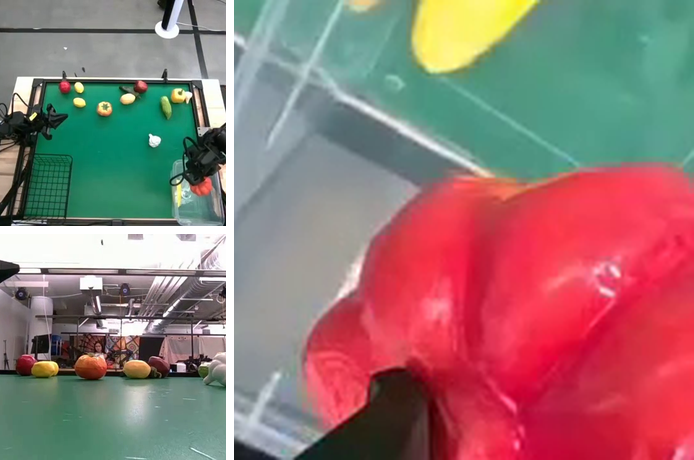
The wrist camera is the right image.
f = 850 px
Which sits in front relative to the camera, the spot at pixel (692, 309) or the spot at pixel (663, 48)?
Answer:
The spot at pixel (692, 309).
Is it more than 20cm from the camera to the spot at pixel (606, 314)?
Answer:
No.
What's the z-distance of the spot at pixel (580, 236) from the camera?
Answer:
About 10.6cm.
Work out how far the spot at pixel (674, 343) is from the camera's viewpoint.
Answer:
About 9.6cm.
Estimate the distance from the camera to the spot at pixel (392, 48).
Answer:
About 34.0cm.
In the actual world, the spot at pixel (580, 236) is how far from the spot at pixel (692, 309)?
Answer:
About 1.7cm.
